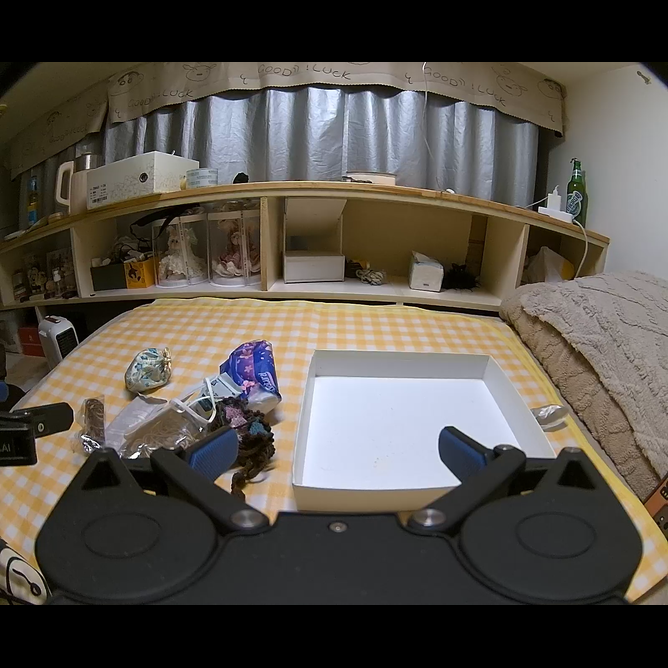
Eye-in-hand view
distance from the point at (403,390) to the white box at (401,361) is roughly 5.2cm
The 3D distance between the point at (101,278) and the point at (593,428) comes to 140.0cm.
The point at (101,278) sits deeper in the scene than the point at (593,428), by 41.1cm.
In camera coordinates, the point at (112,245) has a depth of 90.0cm.
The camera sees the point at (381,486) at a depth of 34.2cm.
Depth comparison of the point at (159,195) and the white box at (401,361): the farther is the point at (159,195).
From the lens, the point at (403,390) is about 50.4cm away.
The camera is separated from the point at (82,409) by 37.7cm.
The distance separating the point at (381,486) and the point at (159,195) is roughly 84.6cm.
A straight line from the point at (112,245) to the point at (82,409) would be 84.6cm long.
